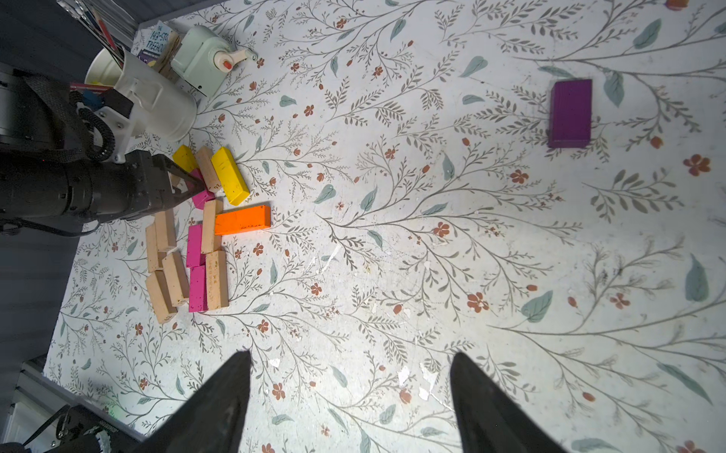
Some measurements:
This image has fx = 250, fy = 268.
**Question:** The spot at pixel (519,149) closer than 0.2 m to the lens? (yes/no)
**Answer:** no

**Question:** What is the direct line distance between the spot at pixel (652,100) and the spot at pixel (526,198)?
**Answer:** In the real scene, the spot at pixel (652,100) and the spot at pixel (526,198) are separated by 0.131 m, point to point.

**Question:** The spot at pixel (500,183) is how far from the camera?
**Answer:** From where the picture was taken, the spot at pixel (500,183) is about 0.265 m away.

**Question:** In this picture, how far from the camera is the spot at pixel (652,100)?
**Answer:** The distance between the lens and the spot at pixel (652,100) is 0.233 m.

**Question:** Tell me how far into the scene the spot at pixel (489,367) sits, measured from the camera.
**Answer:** In this image, the depth of the spot at pixel (489,367) is roughly 0.241 m.

